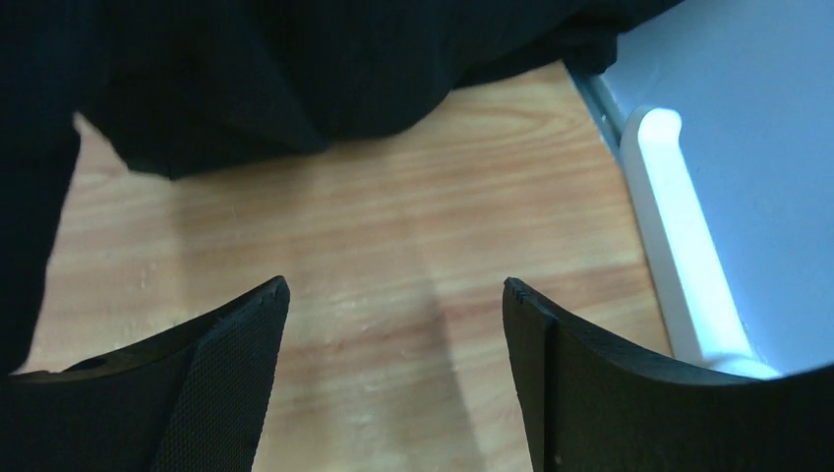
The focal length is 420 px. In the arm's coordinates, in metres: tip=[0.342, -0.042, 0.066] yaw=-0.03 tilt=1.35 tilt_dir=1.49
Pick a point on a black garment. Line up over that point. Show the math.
Black garment: at (295, 69)
Where the gripper would land: (375, 331)
Gap right in the image ≈ -0.040 m
Gap up in the image ≈ 0.050 m
Image right, in the arm's axes = (cos(yaw), sin(yaw)) = (cos(-0.03), sin(-0.03)) = (1.000, -0.030)
Image up, in the arm's axes = (-sin(yaw), cos(yaw)) = (0.030, 1.000)
Move = gap right · image right + gap up · image up = -0.040 · (1.000, -0.030) + 0.050 · (0.030, 1.000) = (-0.038, 0.051) m
Target = tip + move = (0.342, -0.042) + (-0.038, 0.051) = (0.304, 0.009) m
Length of the move = √((-0.038)² + 0.051²) = 0.064 m
Lined up to begin with (within 0.02 m)? 0.064 ≥ 0.02, so no
